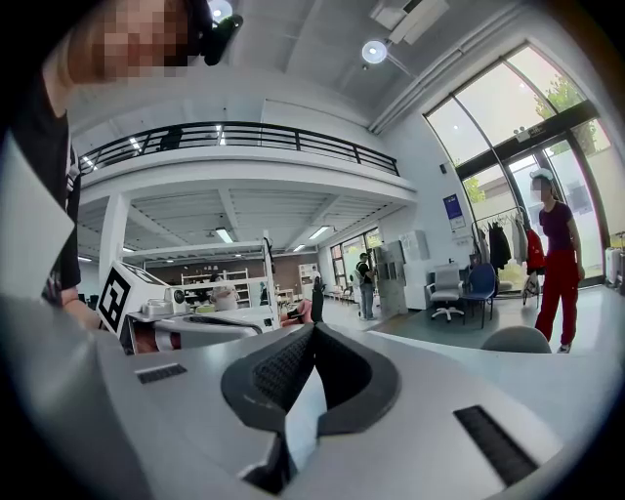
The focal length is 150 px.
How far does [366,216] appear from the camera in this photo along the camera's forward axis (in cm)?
430.4

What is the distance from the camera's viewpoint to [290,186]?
200.6 cm

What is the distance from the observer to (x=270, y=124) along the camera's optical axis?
2.160 m

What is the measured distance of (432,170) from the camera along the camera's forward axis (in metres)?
2.523

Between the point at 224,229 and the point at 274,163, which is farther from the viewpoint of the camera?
the point at 224,229

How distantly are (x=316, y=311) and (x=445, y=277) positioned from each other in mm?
2364

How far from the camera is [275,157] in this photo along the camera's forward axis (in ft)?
5.704

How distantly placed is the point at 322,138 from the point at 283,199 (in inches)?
59.53

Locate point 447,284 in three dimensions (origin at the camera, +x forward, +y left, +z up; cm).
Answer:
(205.1, -232.9, -56.8)

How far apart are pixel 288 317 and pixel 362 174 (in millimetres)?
3035

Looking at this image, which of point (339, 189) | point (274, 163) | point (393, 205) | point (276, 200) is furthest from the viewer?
point (393, 205)

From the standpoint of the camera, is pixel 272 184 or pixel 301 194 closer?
pixel 272 184

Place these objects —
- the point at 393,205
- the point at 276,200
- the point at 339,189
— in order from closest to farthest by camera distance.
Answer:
1. the point at 339,189
2. the point at 276,200
3. the point at 393,205

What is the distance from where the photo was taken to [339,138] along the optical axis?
2900mm

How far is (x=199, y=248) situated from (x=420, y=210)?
4.193 metres

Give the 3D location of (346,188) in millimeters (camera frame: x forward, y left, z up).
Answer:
(2263, -501, 1034)

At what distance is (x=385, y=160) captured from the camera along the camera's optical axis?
10.626 feet

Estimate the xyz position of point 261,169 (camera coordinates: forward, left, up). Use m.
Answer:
(1.744, 0.720, 1.104)

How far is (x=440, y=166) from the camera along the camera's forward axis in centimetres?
229.0

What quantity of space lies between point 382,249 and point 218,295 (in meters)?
3.833

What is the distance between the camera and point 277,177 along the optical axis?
5.975 ft

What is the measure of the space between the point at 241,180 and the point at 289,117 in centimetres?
221.3

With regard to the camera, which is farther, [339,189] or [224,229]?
[224,229]
